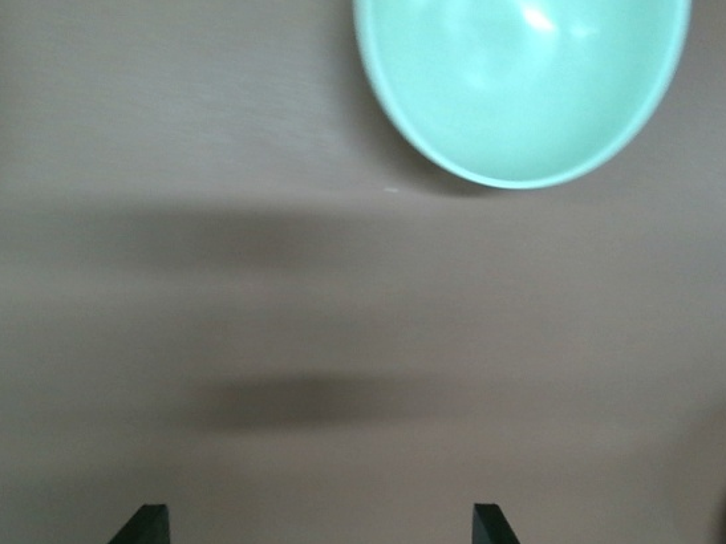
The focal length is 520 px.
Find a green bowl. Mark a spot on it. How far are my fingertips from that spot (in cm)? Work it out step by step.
Where the fingertips would meet: at (322, 515), depth ≈ 16.4 cm
Green bowl: at (523, 77), depth ≈ 23.9 cm
Forward = object depth - fingertip depth = 23.9 - 16.4 = 7.5 cm
Right of the fingertips ≈ 8.9 cm
Down from the fingertips ≈ -17.6 cm
Straight-line distance = √(forward² + right² + down²) = √(7.5² + 8.9² + (-17.6)²) = 21.1 cm
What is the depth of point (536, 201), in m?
0.275
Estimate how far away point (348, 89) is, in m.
0.244
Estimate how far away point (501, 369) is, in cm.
30.1
